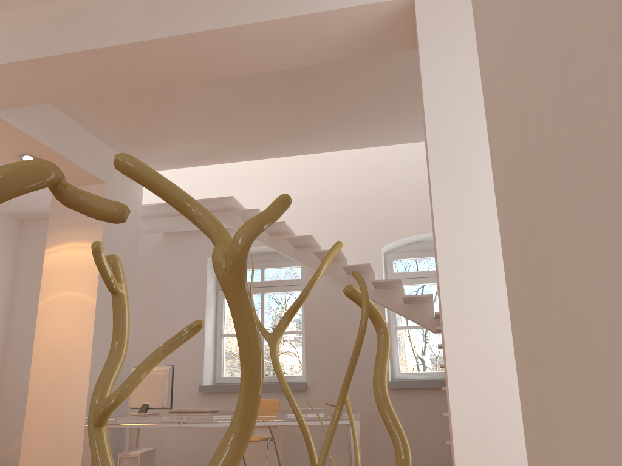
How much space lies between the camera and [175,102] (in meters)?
4.74

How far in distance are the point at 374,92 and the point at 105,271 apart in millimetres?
4468

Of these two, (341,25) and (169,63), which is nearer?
(341,25)

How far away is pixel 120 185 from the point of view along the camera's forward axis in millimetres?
5729

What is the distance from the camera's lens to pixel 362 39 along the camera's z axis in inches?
130

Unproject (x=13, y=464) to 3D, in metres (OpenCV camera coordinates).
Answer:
(-3.83, 2.98, 6.93)

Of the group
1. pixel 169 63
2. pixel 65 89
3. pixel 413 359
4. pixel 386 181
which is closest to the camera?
pixel 169 63

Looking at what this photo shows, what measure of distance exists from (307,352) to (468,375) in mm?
4281

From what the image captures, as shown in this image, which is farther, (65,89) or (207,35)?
(65,89)

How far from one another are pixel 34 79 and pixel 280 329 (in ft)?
12.5

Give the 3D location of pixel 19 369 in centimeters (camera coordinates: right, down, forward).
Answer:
(-395, 185, 729)

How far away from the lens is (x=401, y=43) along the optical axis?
335 centimetres

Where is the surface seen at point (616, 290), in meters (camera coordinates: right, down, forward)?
(0.10, 0.02, 0.18)

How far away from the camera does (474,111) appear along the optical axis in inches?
106

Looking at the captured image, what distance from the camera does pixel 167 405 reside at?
4.74m

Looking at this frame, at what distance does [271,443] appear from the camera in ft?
20.7

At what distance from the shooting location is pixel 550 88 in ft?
0.79

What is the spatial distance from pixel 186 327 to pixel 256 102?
4558 mm

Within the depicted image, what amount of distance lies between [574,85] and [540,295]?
0.43ft

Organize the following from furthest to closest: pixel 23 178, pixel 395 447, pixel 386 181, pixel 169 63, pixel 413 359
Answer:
1. pixel 413 359
2. pixel 386 181
3. pixel 169 63
4. pixel 395 447
5. pixel 23 178

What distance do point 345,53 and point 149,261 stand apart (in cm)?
481

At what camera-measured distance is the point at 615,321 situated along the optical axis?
18cm

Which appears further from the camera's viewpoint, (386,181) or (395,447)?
(386,181)
